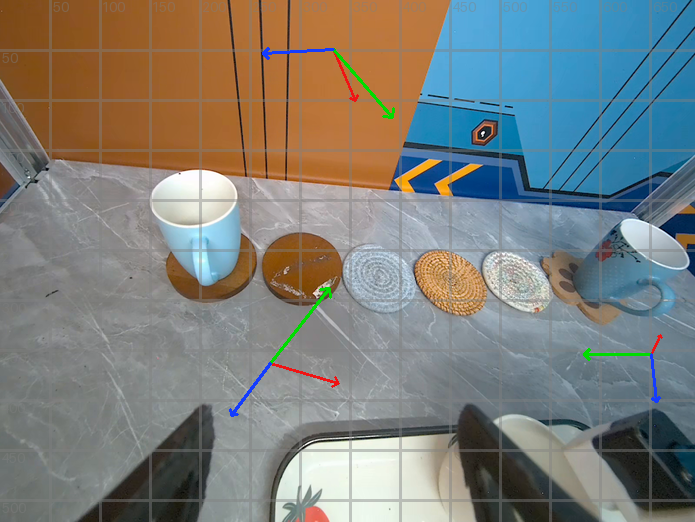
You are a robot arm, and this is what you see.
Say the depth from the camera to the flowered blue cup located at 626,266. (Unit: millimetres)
393mm
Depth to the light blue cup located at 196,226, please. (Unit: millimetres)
269mm
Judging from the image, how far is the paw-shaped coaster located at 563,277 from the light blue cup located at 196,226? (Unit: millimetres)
531mm
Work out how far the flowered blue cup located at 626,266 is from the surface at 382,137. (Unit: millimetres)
381mm
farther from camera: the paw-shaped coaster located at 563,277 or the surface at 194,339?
the paw-shaped coaster located at 563,277
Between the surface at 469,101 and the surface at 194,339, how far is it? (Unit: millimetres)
507mm
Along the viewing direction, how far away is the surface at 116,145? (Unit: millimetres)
466mm
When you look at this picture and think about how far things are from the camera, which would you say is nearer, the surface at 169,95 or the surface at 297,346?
the surface at 297,346
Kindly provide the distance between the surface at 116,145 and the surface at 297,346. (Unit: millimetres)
442mm
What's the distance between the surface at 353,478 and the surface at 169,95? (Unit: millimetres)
517mm
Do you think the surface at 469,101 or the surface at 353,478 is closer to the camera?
the surface at 353,478
